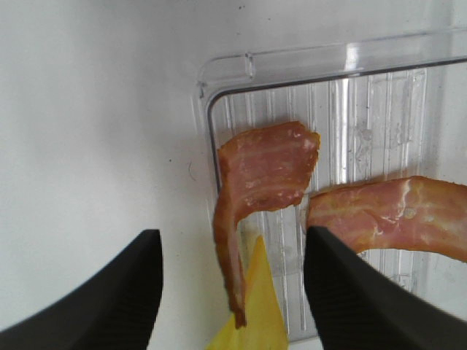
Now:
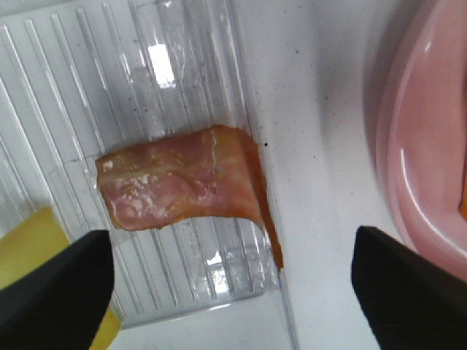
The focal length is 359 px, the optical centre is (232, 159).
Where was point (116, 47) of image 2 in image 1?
[350, 110]
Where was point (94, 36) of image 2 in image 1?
[336, 101]
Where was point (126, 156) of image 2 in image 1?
[334, 196]
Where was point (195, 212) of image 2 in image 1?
[376, 244]
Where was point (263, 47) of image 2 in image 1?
[452, 118]
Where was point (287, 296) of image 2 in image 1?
hidden
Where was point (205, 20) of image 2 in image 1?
[419, 96]
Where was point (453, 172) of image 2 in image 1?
out of view
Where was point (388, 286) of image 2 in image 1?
on the gripper
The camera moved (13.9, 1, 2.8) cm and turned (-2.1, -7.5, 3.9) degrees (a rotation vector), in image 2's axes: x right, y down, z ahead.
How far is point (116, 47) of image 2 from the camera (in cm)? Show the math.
Same point in image 1: (350, 110)
Lens distortion: small
Corrected for the turn = (350, 110) rotated by (2.1, 7.5, -3.9) degrees = (401, 83)
Shift in x = 401 - 116 = 285 px
Pixels from centre = 401 - 232 = 169 px
Depth = (focal length * move right - pixels from centre * move ahead) / shift = (359 * 13.9 - 169 * 2.8) / 285 = (4990.1 - 473.2) / 285 = 4516.9 / 285 = 15.8 cm
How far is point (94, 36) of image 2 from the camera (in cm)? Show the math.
Same point in image 1: (336, 101)
Lens distortion: small
Corrected for the turn = (336, 101) rotated by (2.1, 7.5, -3.9) degrees = (385, 75)
Shift in x = 385 - 94 = 291 px
Pixels from centre = 385 - 232 = 153 px
Depth = (focal length * move right - pixels from centre * move ahead) / shift = (359 * 13.9 - 153 * 2.8) / 291 = (4990.1 - 428.4) / 291 = 4561.7 / 291 = 15.7 cm
